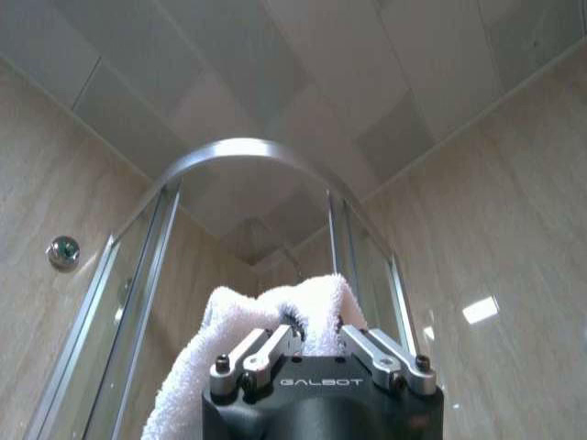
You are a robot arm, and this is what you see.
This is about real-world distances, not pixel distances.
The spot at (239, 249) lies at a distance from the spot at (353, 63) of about 30.1 inches.
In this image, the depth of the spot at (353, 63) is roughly 46.1 inches.
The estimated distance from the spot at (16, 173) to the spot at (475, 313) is 63.9 inches.
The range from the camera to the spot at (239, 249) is 53.5 inches.
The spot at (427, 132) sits 52.1 inches from the camera.
